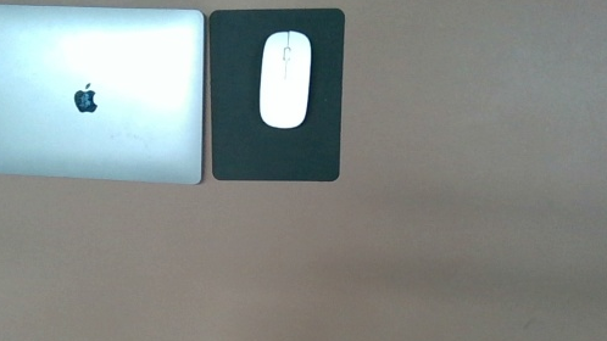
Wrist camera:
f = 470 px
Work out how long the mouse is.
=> 11.6 cm
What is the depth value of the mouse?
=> 57.2 cm
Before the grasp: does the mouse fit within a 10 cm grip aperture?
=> Yes
